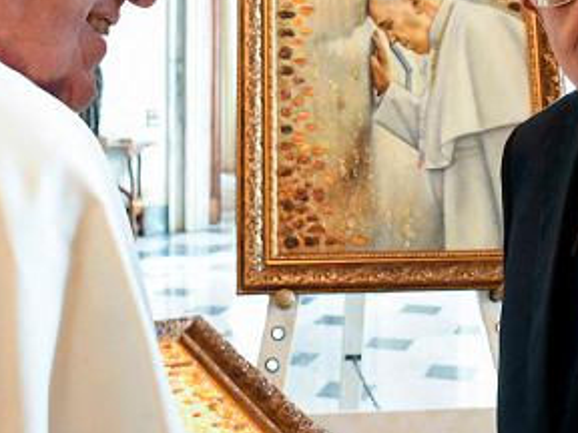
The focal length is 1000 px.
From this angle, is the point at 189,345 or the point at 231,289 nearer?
the point at 189,345

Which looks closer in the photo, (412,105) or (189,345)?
(189,345)

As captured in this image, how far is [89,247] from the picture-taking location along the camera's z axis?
3.59 ft

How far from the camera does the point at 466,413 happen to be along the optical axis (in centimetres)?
374

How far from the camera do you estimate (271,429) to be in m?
2.09

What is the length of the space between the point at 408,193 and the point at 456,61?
0.58 m

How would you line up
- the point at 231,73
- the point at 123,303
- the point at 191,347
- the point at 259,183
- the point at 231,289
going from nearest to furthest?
1. the point at 123,303
2. the point at 191,347
3. the point at 259,183
4. the point at 231,289
5. the point at 231,73

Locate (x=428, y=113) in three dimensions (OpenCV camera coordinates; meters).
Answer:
(0.54, -0.40, 3.82)

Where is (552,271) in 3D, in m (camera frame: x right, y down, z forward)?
(0.46, 0.09, 1.72)

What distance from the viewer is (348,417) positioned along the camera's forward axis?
3738 millimetres

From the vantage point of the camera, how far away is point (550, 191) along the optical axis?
1.88 metres

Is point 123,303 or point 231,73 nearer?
point 123,303

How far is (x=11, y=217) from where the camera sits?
1.03 metres

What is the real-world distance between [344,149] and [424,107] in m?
0.37

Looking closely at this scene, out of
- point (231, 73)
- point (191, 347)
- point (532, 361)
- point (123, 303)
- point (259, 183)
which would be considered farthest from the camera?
point (231, 73)

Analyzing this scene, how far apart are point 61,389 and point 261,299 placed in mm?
6926

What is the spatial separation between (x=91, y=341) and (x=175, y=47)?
29.7ft

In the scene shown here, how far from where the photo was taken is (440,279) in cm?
368

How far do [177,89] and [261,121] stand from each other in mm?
6374

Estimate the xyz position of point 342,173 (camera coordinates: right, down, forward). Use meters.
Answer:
(0.20, -0.16, 3.73)

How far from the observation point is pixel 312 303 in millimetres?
7922

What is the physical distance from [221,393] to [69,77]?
944 mm

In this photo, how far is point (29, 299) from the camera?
102 cm
